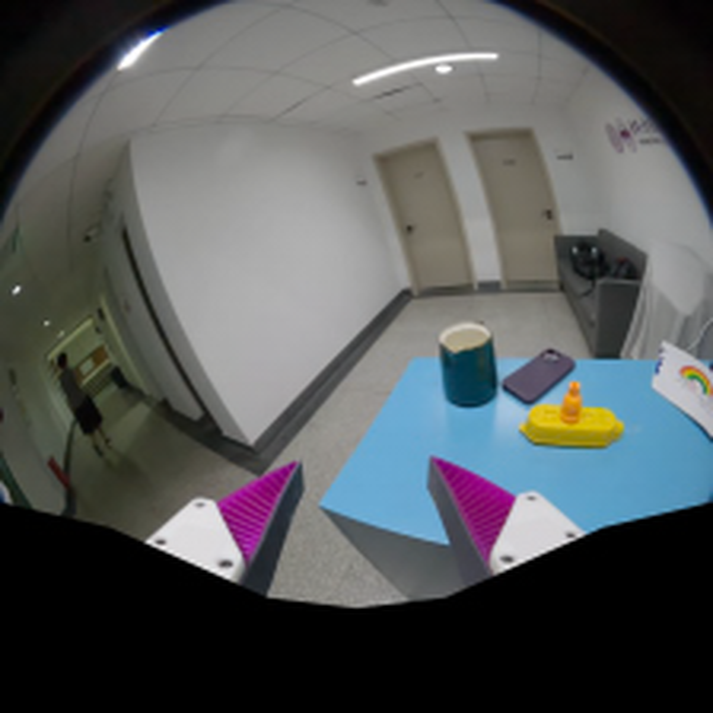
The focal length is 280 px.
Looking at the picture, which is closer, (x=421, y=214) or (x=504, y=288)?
(x=504, y=288)

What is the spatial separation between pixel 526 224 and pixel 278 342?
3.109 m

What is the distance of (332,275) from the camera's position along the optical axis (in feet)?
8.244

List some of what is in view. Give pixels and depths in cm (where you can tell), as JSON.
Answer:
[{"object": "blue table", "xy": [479, 472]}, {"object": "teal cup", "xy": [469, 364], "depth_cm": 40.7}]

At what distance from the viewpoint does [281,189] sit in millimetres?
1961

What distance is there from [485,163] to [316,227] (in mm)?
2257

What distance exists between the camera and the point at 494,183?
2.573m

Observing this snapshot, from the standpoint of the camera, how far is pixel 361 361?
252.2cm

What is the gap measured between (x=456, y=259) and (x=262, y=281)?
2.578 metres

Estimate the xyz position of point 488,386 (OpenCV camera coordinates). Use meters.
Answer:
(0.219, 0.052, 0.427)

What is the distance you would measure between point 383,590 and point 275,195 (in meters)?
2.593

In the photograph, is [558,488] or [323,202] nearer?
[558,488]

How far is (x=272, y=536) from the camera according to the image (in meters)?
0.089

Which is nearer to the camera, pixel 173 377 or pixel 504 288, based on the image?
pixel 173 377

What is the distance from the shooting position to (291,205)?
6.765 ft

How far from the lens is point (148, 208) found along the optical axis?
1.079 metres

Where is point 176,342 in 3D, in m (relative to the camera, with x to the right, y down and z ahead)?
(-1.161, -0.087, 1.519)

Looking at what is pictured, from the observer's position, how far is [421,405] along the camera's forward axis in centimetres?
49.3
